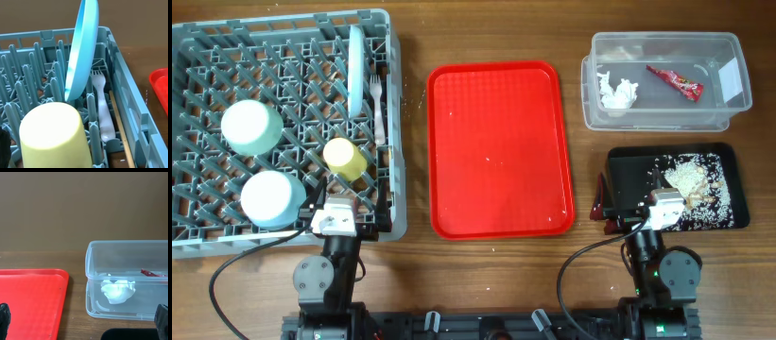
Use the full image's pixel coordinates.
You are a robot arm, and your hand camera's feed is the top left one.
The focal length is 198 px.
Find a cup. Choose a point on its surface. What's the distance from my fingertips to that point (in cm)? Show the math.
Where the fingertips would meet: at (106, 139), depth ~ 9.5 cm
Cup: at (56, 139), depth ~ 16.9 cm
Ahead = object depth - fingertip depth = 16.9 - 9.5 = 7.4 cm
Right of the fingertips ~ -4.4 cm
Down from the fingertips ~ 2.6 cm
Straight-line distance = sqrt(ahead**2 + right**2 + down**2) = sqrt(7.4**2 + (-4.4)**2 + 2.6**2) = 9.0 cm
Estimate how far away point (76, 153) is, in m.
0.183
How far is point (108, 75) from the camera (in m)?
0.420
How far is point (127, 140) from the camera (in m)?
0.283
